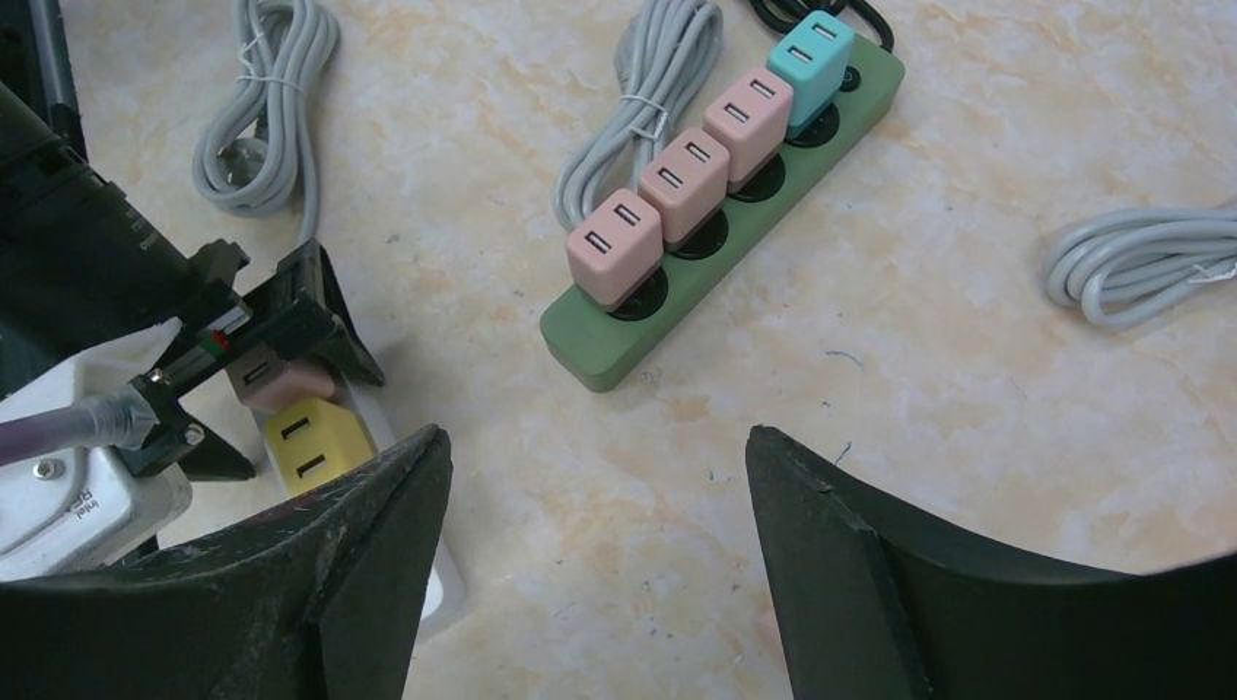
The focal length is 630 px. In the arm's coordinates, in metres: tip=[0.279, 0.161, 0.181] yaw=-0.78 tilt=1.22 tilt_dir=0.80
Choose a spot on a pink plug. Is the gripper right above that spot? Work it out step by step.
Pink plug: at (749, 113)
Where the gripper would land: (623, 517)
Offset right in the picture ~ 0.061 m
Offset up in the picture ~ 0.169 m
Picture right, in the arm's axes = (cos(yaw), sin(yaw)) = (cos(-0.78), sin(-0.78)) = (0.711, -0.703)
Picture up, in the arm's axes = (-sin(yaw), cos(yaw)) = (0.703, 0.711)
Move = offset right * picture right + offset up * picture up = 0.061 * (0.711, -0.703) + 0.169 * (0.703, 0.711) = (0.162, 0.077) m
Goal = tip + move = (0.279, 0.161) + (0.162, 0.077) = (0.441, 0.238) m
Distance to move = sqrt(0.162**2 + 0.077**2) = 0.179 m
Lined up (within 0.02 m)? 0.179 >= 0.02, so no
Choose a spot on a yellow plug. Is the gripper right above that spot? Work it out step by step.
Yellow plug: at (320, 444)
Where the gripper would land: (623, 517)
Offset right in the picture ~ -0.119 m
Offset up in the picture ~ 0.022 m
Picture right, in the arm's axes = (cos(yaw), sin(yaw)) = (cos(-0.78), sin(-0.78)) = (0.711, -0.703)
Picture up, in the arm's axes = (-sin(yaw), cos(yaw)) = (0.703, 0.711)
Move = offset right * picture right + offset up * picture up = -0.119 * (0.711, -0.703) + 0.022 * (0.703, 0.711) = (-0.069, 0.099) m
Goal = tip + move = (0.279, 0.161) + (-0.069, 0.099) = (0.210, 0.260) m
Distance to move = sqrt((-0.069)**2 + 0.099**2) = 0.121 m
Lined up (within 0.02 m)? 0.121 >= 0.02, so no
